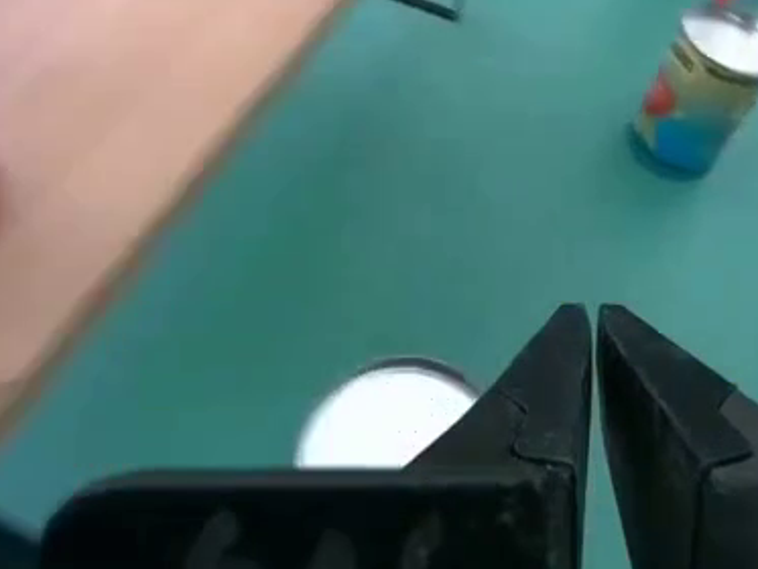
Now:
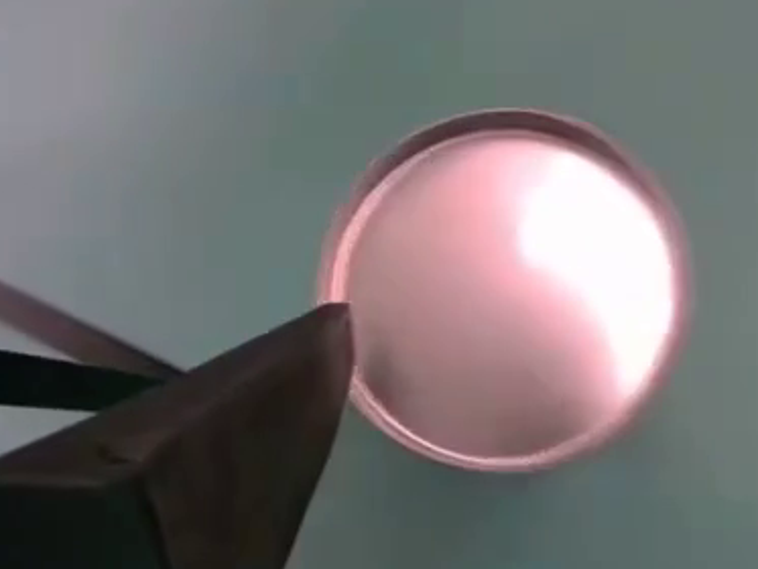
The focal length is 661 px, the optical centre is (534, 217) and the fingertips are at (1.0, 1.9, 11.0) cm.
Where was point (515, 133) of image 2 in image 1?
[416, 369]
